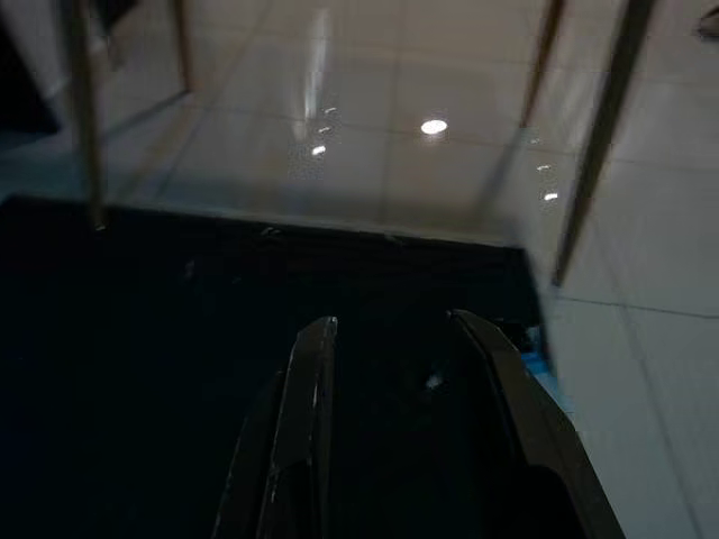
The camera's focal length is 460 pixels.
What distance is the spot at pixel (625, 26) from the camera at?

0.712 m

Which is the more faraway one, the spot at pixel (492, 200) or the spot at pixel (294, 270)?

the spot at pixel (492, 200)

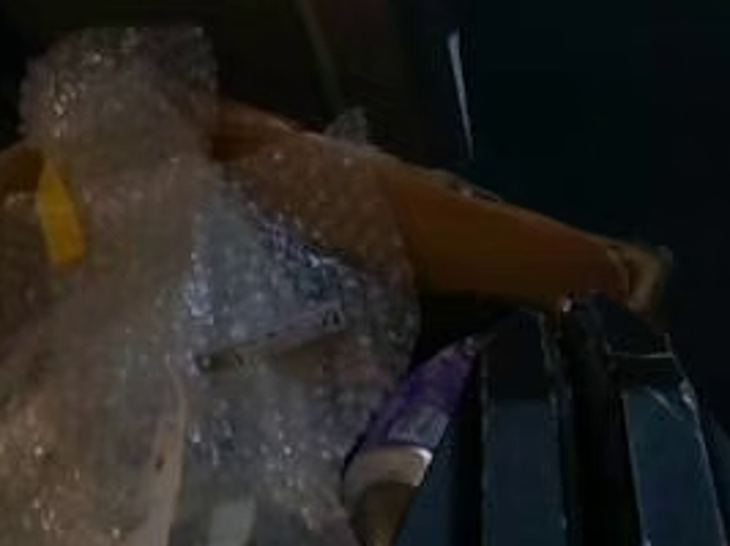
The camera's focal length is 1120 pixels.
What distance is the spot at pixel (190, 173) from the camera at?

0.542 m

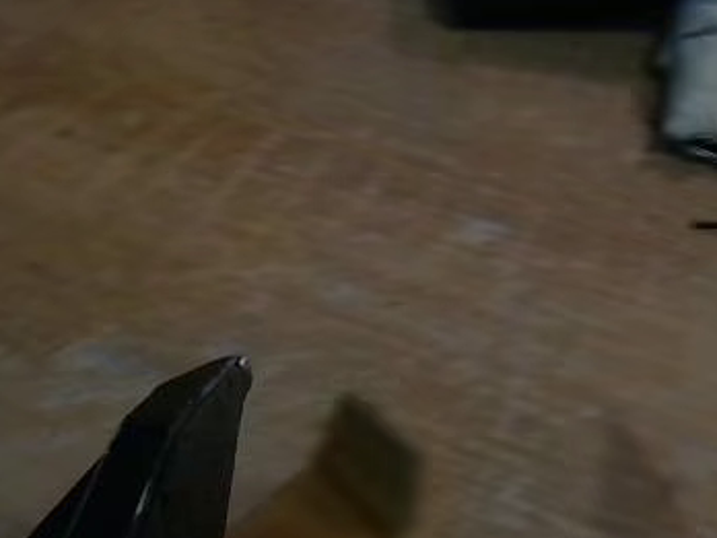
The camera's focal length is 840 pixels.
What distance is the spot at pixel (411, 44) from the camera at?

0.239 m

